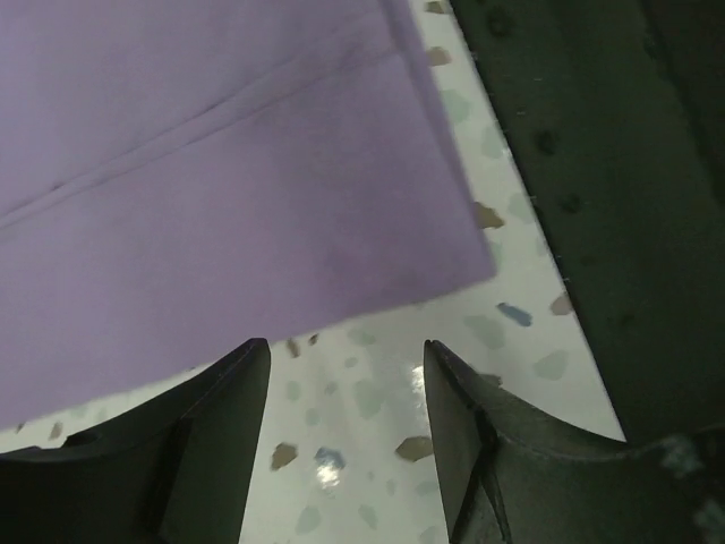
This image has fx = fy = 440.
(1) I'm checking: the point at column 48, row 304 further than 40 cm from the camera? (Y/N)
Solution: N
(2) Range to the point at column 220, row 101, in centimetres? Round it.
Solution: about 22 cm
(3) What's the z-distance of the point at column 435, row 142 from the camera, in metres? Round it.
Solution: about 0.20 m
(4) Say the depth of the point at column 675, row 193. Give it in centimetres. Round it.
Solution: about 17 cm
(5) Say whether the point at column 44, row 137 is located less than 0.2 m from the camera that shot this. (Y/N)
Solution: N
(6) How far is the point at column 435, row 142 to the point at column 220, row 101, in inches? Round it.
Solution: about 4 in
